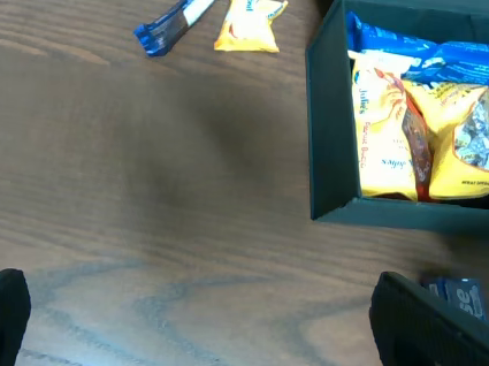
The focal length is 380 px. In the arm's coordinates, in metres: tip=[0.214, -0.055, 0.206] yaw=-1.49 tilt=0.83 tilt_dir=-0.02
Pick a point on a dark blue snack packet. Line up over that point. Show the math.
Dark blue snack packet: pixel (157, 33)
Where the gripper would land: (166, 298)
Gap right in the image: about -0.018 m
Gap up in the image: about 0.235 m
Image right, in the arm's axes = (cos(yaw), sin(yaw)) = (cos(-1.49), sin(-1.49)) = (0.081, -0.997)
Image up, in the arm's axes = (-sin(yaw), cos(yaw)) = (0.997, 0.081)
Move = gap right * image right + gap up * image up = -0.018 * (0.081, -0.997) + 0.235 * (0.997, 0.081) = (0.233, 0.037) m
New position = tip + move = (0.214, -0.055) + (0.233, 0.037) = (0.447, -0.018) m
Distance to move = sqrt(0.233^2 + 0.037^2) = 0.236 m
Already lined up (within 0.02 m)? 0.236 >= 0.02, so no
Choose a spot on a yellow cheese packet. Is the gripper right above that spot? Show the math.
Yellow cheese packet: pixel (246, 36)
Where the gripper would land: (166, 298)
Gap right in the image: about 0.069 m
Gap up in the image: about 0.241 m
Image right, in the arm's axes = (cos(yaw), sin(yaw)) = (cos(-1.49), sin(-1.49)) = (0.081, -0.997)
Image up, in the arm's axes = (-sin(yaw), cos(yaw)) = (0.997, 0.081)
Move = gap right * image right + gap up * image up = 0.069 * (0.081, -0.997) + 0.241 * (0.997, 0.081) = (0.246, -0.049) m
New position = tip + move = (0.214, -0.055) + (0.246, -0.049) = (0.460, -0.104) m
Distance to move = sqrt(0.246^2 + (-0.049)^2) = 0.251 m
Lined up (within 0.02 m)? 0.251 >= 0.02, so no
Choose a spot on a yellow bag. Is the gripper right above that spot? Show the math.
Yellow bag: pixel (484, 166)
Where the gripper would land: (166, 298)
Gap right in the image: about 0.252 m
Gap up in the image: about 0.102 m
Image right, in the arm's axes = (cos(yaw), sin(yaw)) = (cos(-1.49), sin(-1.49)) = (0.081, -0.997)
Image up, in the arm's axes = (-sin(yaw), cos(yaw)) = (0.997, 0.081)
Move = gap right * image right + gap up * image up = 0.252 * (0.081, -0.997) + 0.102 * (0.997, 0.081) = (0.122, -0.243) m
New position = tip + move = (0.214, -0.055) + (0.122, -0.243) = (0.336, -0.298) m
Distance to move = sqrt(0.122^2 + (-0.243)^2) = 0.272 m
Lined up (within 0.02 m)? 0.272 >= 0.02, so no
